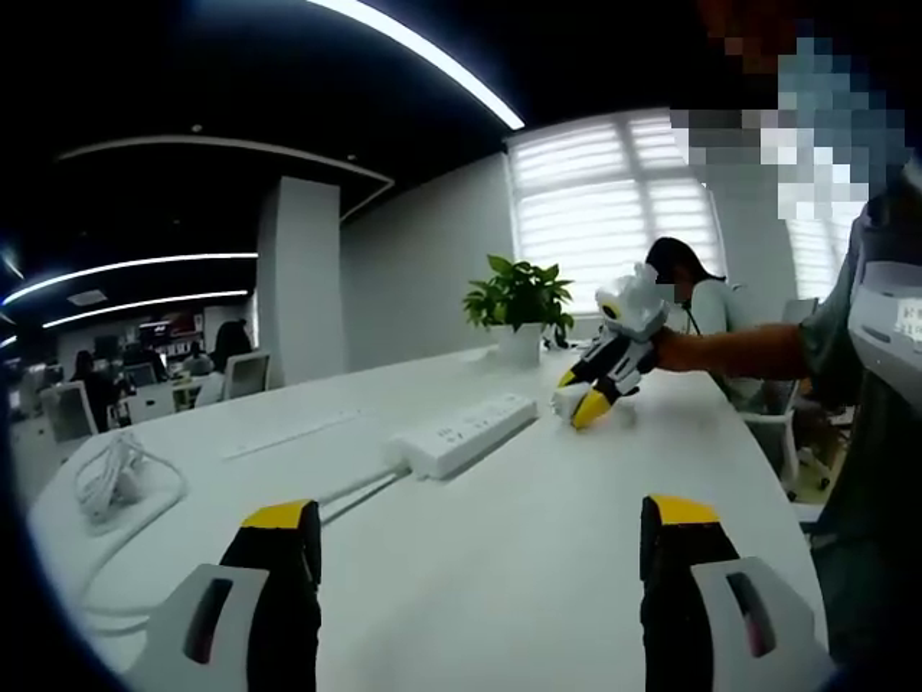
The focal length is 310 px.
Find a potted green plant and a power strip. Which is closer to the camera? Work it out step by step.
Potted green plant: at (523, 296), depth ≈ 91.7 cm
Power strip: at (447, 446), depth ≈ 27.8 cm
Comparison: 27.8 < 91.7
Answer: power strip
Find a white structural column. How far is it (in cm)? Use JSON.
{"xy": [303, 335], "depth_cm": 275.6}
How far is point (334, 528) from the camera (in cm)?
18.6
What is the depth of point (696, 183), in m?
1.56
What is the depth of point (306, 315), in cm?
275.9
